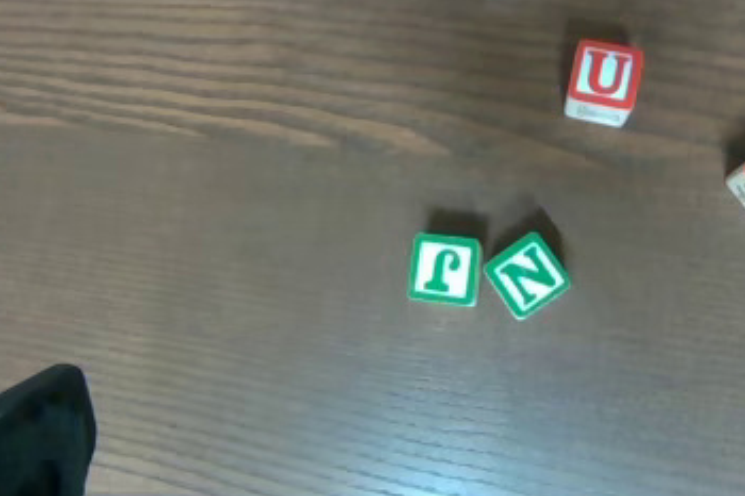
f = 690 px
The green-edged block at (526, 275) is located 219mm from the end effector's fingertips.
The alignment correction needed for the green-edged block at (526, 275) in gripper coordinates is 48mm right and 109mm down.
